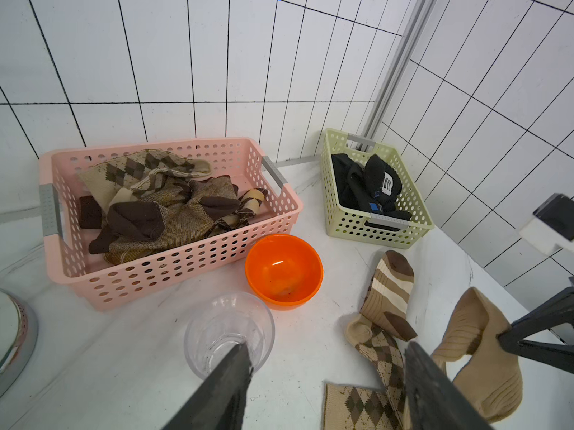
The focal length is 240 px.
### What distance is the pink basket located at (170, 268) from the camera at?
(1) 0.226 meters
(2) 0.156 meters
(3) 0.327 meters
(3)

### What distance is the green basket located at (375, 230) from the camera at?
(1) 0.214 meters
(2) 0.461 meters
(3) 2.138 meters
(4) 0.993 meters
(2)

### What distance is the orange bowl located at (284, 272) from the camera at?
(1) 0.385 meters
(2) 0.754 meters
(1)

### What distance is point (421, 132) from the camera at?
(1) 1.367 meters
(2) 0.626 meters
(2)

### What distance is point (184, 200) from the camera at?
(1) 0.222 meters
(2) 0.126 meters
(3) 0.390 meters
(3)

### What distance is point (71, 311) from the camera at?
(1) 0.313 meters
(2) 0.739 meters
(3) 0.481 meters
(1)

